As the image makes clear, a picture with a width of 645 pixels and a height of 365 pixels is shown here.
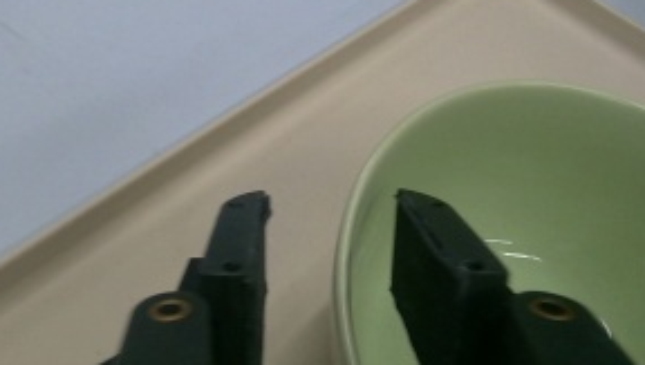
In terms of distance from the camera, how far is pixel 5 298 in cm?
12.8

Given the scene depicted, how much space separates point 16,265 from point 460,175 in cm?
12.8

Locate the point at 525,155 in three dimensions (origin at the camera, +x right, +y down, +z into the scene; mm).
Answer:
(57, -7, 144)

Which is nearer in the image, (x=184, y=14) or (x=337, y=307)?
(x=337, y=307)

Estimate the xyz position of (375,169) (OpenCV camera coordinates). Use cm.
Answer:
(0.9, -0.2, 8.9)

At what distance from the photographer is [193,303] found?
70 mm

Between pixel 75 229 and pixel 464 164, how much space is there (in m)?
0.115

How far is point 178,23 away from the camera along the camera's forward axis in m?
0.210

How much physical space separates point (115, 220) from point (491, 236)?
11.9 cm

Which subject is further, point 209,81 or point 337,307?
point 209,81

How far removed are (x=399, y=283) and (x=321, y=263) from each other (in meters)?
0.066

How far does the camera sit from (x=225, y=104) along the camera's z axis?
0.190 metres

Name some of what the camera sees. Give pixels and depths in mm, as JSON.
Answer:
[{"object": "pale green bowl", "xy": [592, 227], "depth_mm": 152}, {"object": "beige tray", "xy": [144, 249], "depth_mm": 148}]

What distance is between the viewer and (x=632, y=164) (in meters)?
0.139

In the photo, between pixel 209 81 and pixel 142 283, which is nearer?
pixel 142 283

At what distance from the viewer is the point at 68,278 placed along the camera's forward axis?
137 mm

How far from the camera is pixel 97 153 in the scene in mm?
166

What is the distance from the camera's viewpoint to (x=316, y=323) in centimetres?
14.8
